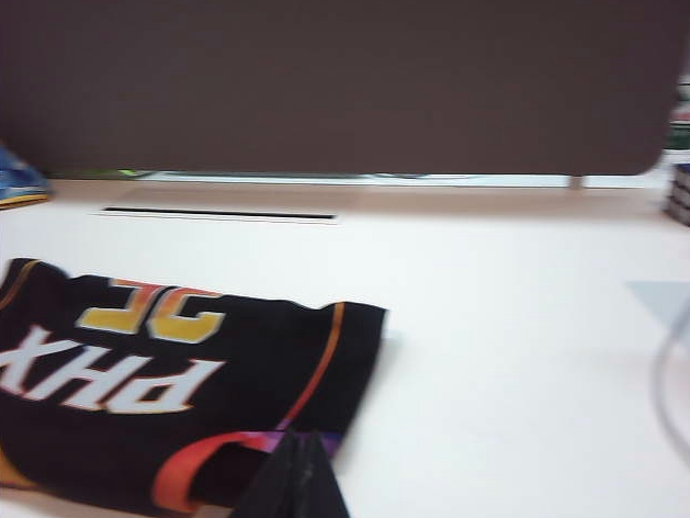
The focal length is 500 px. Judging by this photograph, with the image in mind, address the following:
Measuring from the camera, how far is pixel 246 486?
0.289 m

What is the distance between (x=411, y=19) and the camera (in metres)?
0.631

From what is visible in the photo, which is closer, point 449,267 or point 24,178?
point 449,267

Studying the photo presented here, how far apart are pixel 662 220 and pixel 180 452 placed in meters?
0.590

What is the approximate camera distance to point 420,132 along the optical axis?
708 millimetres

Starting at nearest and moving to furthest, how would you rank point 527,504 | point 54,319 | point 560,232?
point 527,504, point 54,319, point 560,232

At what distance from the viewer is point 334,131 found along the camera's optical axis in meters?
0.742

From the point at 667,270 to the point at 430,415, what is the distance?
31.6cm

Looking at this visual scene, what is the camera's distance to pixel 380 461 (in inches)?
12.46

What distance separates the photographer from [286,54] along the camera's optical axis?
27.43 inches

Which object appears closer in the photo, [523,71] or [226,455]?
[226,455]

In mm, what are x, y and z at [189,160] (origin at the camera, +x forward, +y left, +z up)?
(839, 260, 164)

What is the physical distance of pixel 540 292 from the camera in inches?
18.81

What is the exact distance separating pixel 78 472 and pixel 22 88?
2.552 feet

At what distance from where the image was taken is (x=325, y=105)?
0.723 m

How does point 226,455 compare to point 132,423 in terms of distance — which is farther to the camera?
point 132,423

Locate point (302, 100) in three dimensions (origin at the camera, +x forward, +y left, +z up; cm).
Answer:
(72.8, 6.2, 23.1)

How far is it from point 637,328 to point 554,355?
0.277ft

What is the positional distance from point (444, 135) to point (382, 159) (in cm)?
9.9

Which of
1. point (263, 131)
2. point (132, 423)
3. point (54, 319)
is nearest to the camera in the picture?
point (132, 423)

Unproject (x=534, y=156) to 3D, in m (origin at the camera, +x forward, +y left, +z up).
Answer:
(0.686, -0.262, 0.141)

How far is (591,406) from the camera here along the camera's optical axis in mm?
344

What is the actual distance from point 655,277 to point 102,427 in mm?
500
